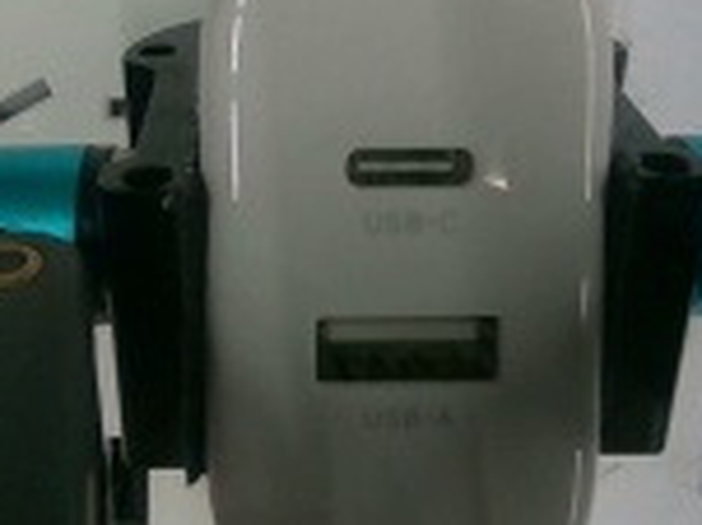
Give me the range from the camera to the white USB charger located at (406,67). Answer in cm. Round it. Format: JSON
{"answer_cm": 9}
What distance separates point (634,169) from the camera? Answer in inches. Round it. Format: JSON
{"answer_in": 3}
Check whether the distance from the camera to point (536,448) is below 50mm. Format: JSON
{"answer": false}
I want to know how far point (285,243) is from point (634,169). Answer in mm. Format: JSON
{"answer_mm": 31}
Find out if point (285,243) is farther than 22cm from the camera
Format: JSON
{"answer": false}
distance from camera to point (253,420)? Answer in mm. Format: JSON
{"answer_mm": 93}
